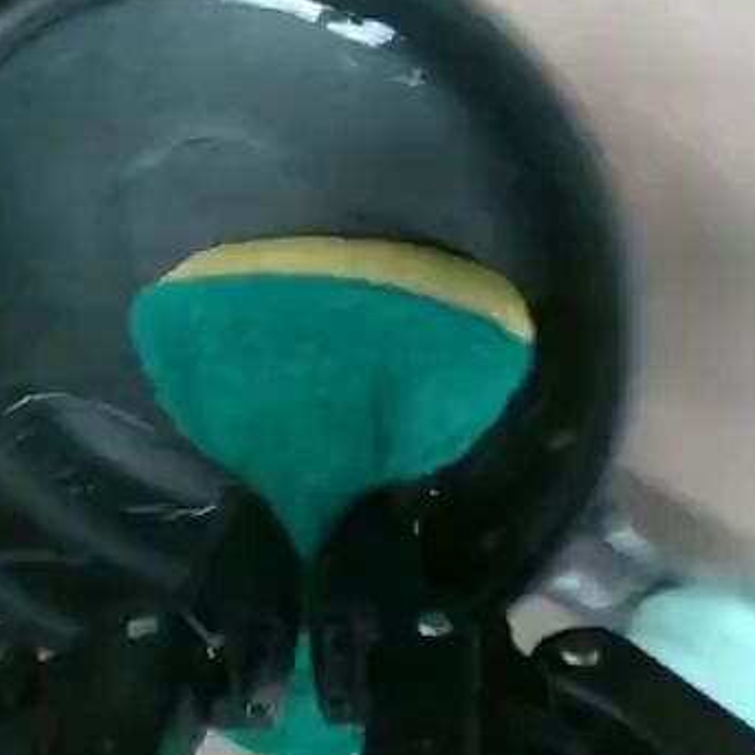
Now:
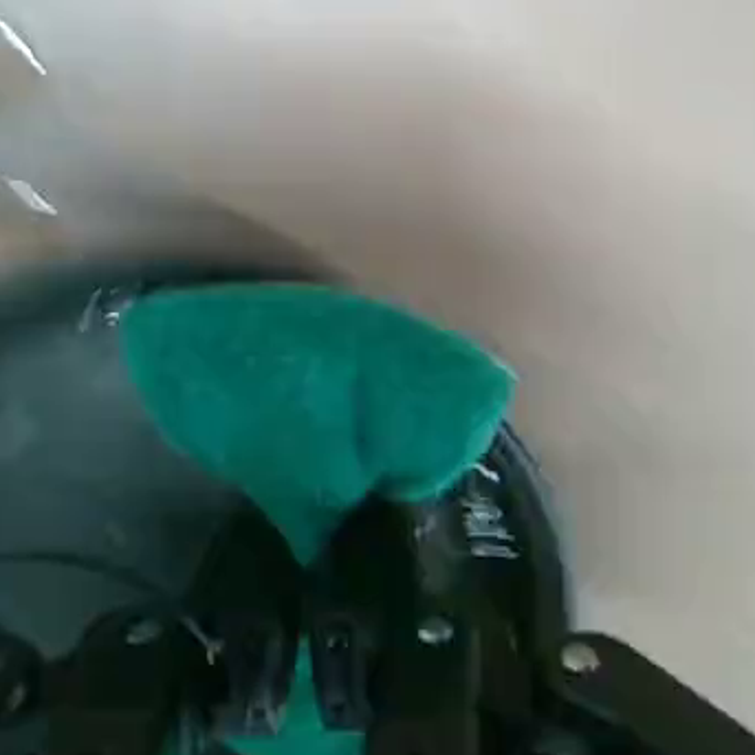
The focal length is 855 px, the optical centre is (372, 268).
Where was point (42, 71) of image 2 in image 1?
out of view
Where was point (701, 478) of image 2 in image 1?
out of view
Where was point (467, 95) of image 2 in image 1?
out of view
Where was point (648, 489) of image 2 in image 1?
out of view
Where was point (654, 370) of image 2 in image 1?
out of view
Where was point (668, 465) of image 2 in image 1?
out of view
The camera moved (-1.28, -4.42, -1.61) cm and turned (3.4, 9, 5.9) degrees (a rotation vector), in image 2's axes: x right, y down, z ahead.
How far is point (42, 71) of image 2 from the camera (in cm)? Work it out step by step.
In image 1: out of view, so can't triangulate
Depth by eye ~ 16.1 cm
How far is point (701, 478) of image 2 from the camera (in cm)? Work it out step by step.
In image 1: out of view, so can't triangulate
Depth by eye ~ 18.8 cm
